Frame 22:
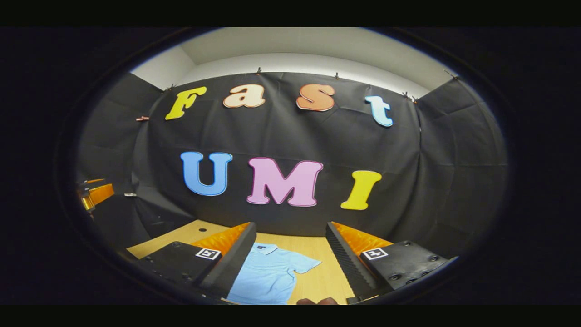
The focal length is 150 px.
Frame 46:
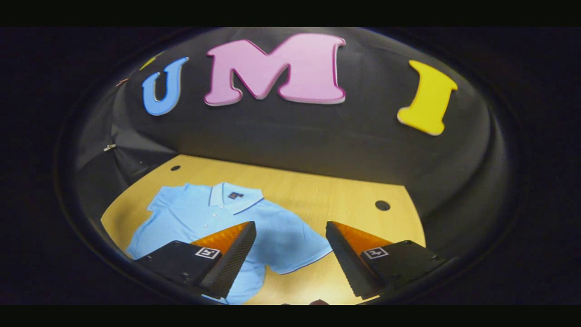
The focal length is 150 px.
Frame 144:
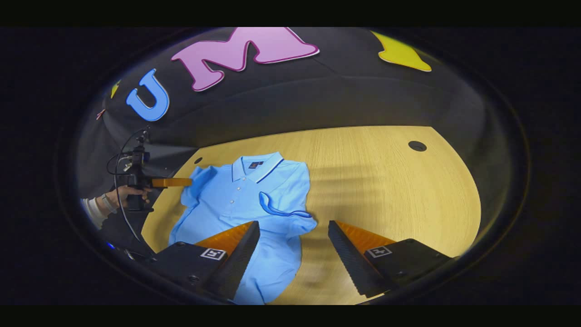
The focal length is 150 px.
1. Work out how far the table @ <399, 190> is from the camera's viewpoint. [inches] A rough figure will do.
10 in
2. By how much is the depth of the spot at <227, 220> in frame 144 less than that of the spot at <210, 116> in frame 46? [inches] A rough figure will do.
4 in
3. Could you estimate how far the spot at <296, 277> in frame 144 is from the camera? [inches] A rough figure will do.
7 in
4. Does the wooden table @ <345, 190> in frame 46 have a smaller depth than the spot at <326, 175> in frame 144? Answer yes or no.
No
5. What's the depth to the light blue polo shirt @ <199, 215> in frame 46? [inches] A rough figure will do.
13 in
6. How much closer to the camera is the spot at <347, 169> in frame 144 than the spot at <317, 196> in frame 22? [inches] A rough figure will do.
17 in
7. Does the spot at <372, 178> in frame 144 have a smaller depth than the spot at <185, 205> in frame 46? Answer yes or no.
Yes
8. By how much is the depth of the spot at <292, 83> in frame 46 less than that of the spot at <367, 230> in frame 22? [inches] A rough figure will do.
19 in
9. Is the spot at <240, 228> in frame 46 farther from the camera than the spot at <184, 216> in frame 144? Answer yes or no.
No
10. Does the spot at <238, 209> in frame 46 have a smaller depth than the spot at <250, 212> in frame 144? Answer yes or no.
No
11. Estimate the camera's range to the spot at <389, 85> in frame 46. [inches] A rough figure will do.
10 in
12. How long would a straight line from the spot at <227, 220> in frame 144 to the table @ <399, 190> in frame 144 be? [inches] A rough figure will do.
16 in
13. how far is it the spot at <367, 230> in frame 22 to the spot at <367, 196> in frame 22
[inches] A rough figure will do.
11 in
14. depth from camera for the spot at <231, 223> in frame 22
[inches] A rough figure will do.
32 in
